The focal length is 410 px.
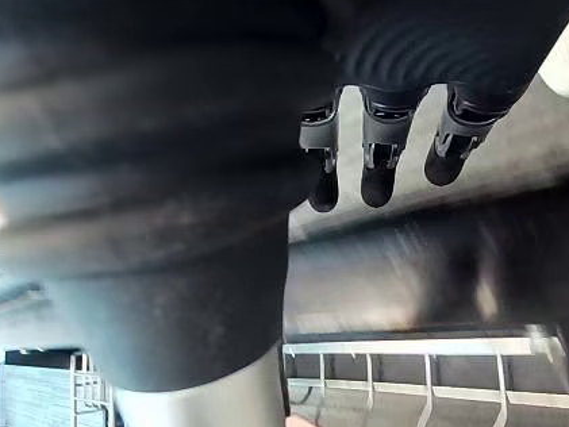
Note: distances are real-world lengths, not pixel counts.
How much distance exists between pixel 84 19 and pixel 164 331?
4.0 centimetres

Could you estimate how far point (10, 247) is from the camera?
0.191ft

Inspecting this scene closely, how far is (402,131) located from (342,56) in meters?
0.076

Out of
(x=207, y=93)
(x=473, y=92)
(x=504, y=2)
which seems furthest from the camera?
(x=473, y=92)

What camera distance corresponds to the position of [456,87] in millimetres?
109

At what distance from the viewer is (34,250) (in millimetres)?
56

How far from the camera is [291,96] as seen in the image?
0.189 feet

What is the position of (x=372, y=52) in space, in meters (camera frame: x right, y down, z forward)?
(0.017, -0.030, 0.081)

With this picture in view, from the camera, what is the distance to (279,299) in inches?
2.84

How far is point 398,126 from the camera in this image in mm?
142

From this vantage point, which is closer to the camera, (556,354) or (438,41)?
(438,41)

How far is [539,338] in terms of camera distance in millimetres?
133

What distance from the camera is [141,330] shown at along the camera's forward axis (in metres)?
0.061

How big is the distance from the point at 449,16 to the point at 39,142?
66mm

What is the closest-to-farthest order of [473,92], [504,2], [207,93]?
[207,93] → [504,2] → [473,92]

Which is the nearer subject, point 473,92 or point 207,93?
point 207,93

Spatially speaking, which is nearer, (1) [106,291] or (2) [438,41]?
(1) [106,291]

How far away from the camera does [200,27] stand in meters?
0.047

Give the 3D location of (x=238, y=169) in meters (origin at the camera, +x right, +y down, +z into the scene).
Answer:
(-0.006, -0.006, 0.055)

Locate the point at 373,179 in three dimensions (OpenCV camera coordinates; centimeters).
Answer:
(3.7, -1.4, 17.1)

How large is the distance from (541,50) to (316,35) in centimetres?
5.5

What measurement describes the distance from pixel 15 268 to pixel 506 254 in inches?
5.43

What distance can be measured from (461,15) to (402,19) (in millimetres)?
11
